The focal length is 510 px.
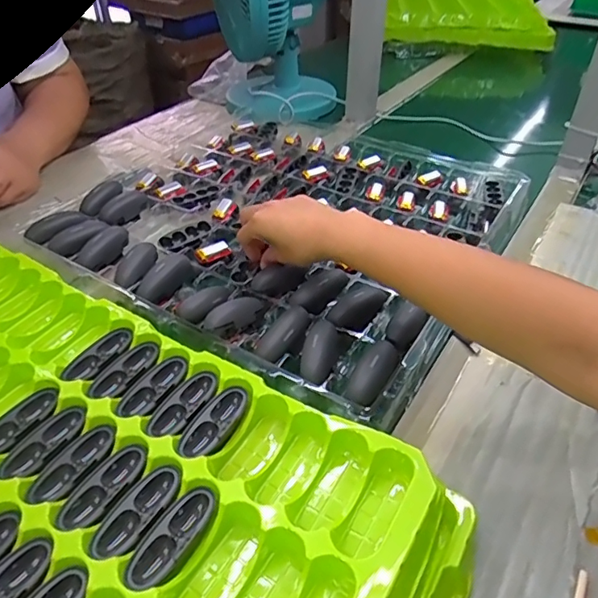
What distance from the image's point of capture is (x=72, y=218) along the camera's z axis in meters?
0.569

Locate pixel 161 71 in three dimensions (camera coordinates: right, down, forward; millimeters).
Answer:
(-532, -882, 1972)

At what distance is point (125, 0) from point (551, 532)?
2.326 m

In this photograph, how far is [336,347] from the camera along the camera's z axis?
44.2 cm

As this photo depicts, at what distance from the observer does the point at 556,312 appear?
11.30 inches

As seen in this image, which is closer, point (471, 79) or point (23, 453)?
point (23, 453)

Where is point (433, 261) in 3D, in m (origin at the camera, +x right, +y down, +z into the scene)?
(0.091, -0.025, 0.343)

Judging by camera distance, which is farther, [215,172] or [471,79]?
[471,79]

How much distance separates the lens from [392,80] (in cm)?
117.1

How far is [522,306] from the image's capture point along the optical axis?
12.01 inches

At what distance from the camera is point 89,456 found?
0.349 meters

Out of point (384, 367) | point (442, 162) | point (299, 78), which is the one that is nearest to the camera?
point (384, 367)

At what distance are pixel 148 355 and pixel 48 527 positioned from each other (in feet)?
0.479

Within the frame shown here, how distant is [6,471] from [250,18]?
664 millimetres

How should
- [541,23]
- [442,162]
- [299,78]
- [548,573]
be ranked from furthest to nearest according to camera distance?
1. [541,23]
2. [299,78]
3. [442,162]
4. [548,573]

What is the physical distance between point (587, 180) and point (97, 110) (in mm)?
1734

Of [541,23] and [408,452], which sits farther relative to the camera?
[541,23]

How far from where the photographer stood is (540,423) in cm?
39.7

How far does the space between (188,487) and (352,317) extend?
0.212 metres

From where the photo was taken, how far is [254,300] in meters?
0.481

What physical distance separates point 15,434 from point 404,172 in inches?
21.21

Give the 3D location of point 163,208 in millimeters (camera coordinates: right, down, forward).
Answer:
(-164, -110, 616)

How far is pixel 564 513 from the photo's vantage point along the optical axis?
0.346 metres
